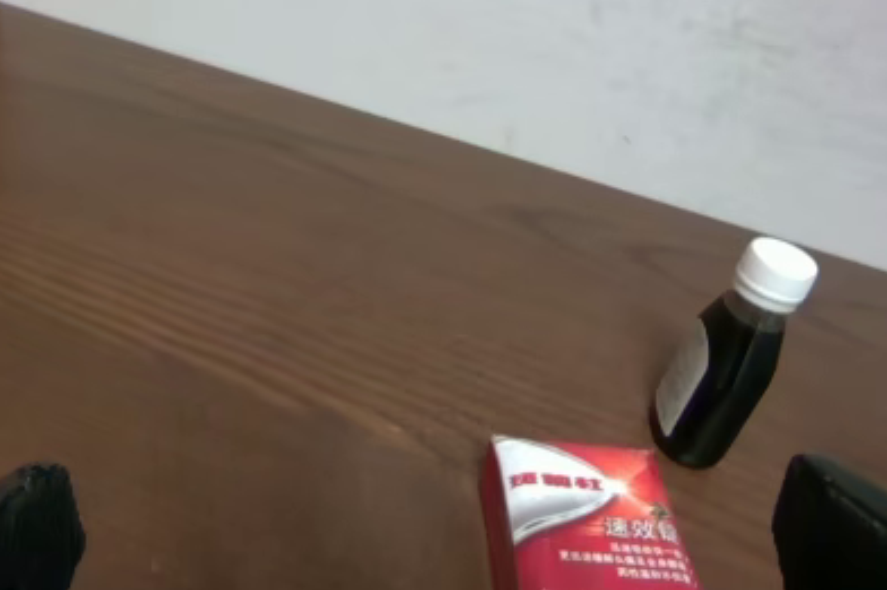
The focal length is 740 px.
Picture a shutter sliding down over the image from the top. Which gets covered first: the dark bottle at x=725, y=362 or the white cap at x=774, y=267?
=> the white cap
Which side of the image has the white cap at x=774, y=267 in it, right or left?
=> right
